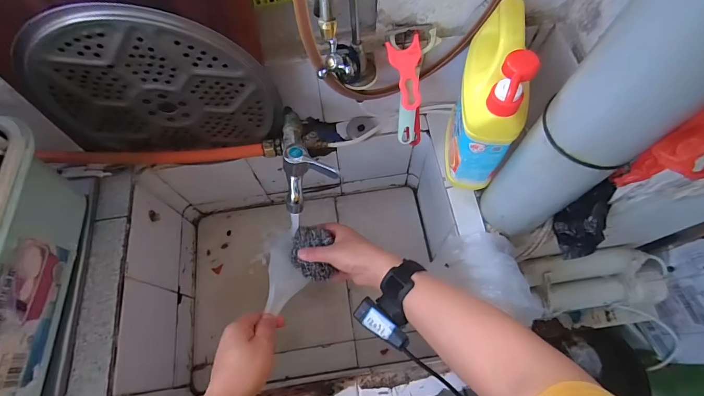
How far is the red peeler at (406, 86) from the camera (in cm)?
48.7
